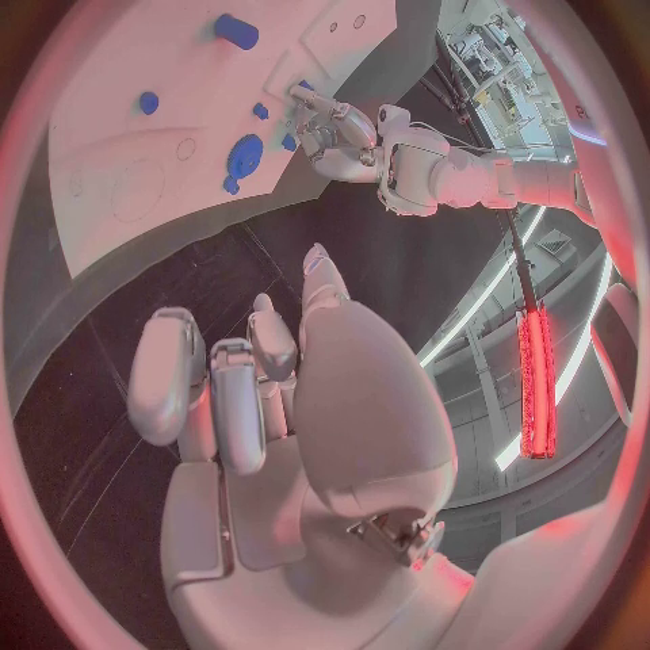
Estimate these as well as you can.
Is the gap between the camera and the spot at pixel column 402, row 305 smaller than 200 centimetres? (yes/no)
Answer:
Yes
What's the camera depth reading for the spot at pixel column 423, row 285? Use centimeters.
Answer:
Roughly 104.0 centimetres
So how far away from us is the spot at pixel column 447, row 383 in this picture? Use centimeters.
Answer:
Roughly 227.2 centimetres
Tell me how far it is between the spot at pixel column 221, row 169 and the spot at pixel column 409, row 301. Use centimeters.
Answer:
Roughly 114.0 centimetres
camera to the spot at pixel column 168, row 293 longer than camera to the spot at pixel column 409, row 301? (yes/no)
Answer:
No
